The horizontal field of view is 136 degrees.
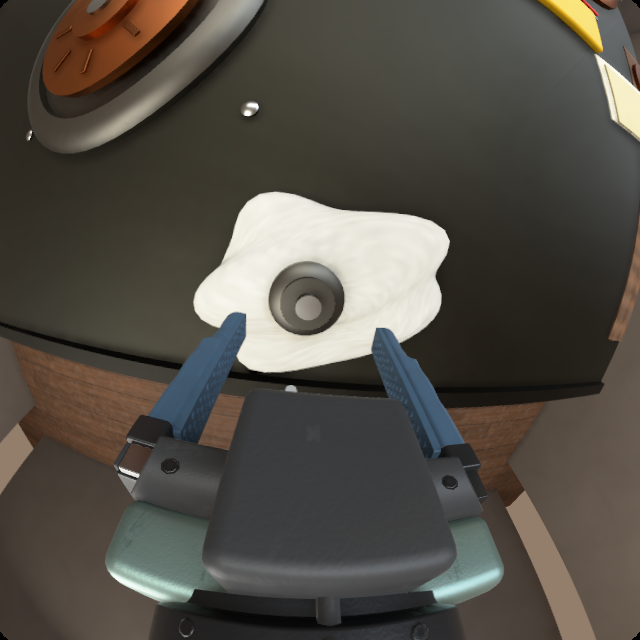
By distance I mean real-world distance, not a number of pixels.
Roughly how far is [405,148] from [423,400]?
0.274 meters

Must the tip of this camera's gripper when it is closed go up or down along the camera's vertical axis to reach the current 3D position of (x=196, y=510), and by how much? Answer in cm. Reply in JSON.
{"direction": "down", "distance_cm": 3.1}

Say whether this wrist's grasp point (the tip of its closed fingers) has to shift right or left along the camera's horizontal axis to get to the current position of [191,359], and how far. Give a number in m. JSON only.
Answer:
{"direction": "left", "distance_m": 0.049}

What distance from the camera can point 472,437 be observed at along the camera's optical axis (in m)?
1.500

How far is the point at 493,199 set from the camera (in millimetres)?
270

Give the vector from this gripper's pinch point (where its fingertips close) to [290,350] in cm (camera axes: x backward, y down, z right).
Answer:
(-13.8, 2.7, -2.8)

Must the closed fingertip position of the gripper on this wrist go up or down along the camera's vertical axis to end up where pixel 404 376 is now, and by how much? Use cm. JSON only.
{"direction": "down", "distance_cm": 1.8}

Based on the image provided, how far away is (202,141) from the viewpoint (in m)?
0.238

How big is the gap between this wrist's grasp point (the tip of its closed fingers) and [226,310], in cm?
14.1

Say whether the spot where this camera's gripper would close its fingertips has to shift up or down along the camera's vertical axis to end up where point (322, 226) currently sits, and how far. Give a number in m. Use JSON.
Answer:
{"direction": "up", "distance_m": 0.102}

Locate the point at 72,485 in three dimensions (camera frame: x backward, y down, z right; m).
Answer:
(-1.264, 1.396, -2.088)

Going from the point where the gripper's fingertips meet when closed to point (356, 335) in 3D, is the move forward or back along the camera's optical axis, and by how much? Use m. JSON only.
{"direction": "forward", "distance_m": 0.130}

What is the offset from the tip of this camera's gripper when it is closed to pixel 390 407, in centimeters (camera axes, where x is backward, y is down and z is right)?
(12.1, 0.9, 1.9)

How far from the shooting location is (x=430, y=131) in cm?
23.9

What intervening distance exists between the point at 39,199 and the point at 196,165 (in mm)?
313

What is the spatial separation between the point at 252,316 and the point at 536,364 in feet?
1.579

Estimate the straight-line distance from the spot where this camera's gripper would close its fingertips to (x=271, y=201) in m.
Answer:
0.170

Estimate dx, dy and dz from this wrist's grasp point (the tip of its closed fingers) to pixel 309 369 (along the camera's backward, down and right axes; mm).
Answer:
(-186, 58, -8)

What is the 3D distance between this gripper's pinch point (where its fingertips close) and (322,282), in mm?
89

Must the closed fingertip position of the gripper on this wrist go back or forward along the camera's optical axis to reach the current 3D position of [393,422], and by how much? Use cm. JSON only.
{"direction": "back", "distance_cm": 12.4}
